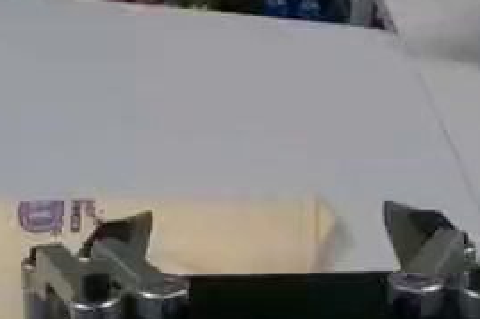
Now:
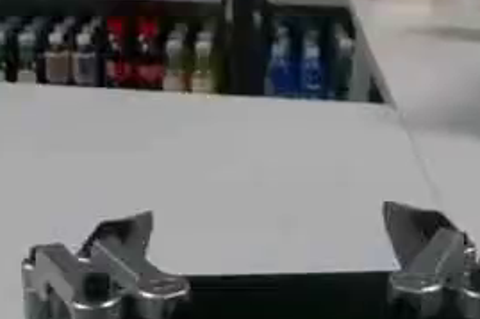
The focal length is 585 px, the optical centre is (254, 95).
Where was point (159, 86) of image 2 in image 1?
hidden
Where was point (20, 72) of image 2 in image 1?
out of view
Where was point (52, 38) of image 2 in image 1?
out of view
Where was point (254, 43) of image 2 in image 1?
out of view
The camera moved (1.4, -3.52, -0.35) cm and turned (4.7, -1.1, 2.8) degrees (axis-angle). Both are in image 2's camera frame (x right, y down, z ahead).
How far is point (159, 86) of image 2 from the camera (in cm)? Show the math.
Match in image 1: hidden, so can't triangulate
Estimated depth ≈ 141.2 cm
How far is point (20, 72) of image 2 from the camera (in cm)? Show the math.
Match in image 1: out of view, so can't triangulate
Estimated depth ≈ 140.7 cm
